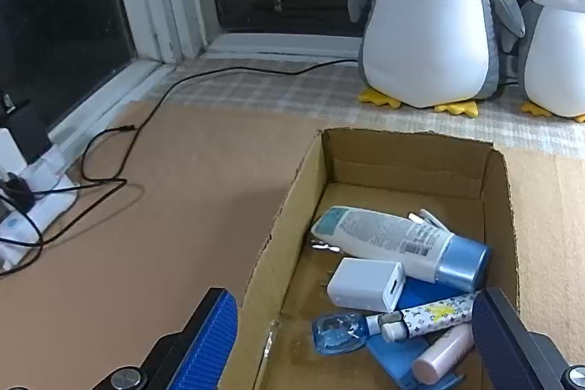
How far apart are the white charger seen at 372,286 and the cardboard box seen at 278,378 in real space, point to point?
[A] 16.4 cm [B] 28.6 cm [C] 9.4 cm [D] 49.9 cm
[C] 9.4 cm
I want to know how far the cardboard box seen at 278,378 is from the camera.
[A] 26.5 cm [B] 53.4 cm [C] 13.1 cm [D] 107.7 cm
[A] 26.5 cm
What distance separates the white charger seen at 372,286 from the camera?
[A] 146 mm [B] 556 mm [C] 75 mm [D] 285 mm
[D] 285 mm
